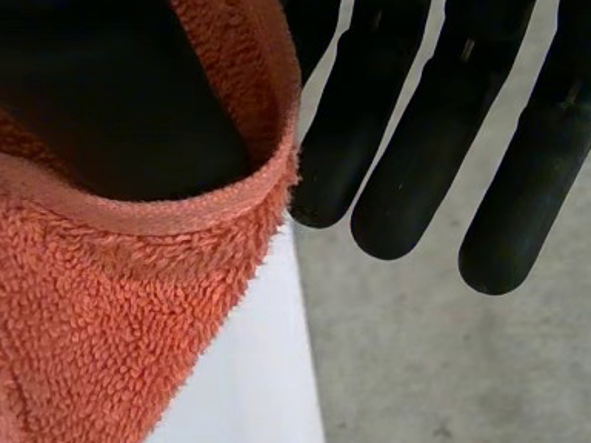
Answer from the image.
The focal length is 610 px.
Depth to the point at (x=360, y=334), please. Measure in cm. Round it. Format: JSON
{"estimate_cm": 53}
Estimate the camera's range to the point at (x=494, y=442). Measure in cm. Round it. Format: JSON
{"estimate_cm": 49}
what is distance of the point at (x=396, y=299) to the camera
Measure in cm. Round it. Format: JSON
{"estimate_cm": 52}
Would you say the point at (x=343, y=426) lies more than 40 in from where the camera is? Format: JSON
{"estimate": false}
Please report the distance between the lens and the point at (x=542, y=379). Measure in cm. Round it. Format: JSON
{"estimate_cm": 48}
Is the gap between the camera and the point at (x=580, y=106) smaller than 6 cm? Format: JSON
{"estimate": false}
